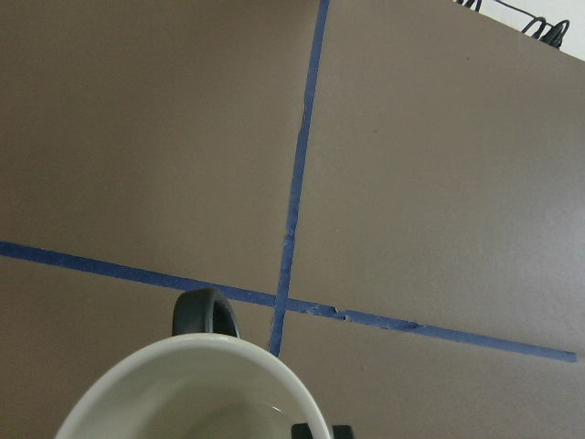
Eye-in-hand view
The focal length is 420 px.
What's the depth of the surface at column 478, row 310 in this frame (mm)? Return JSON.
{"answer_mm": 409}

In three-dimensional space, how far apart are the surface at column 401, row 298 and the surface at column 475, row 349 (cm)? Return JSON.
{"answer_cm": 8.9}

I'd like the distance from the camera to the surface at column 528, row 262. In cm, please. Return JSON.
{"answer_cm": 44.4}

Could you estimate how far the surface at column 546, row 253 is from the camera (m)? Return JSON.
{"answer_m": 0.455}

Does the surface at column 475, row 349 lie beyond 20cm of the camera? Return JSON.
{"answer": true}

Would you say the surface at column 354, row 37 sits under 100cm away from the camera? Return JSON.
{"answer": true}

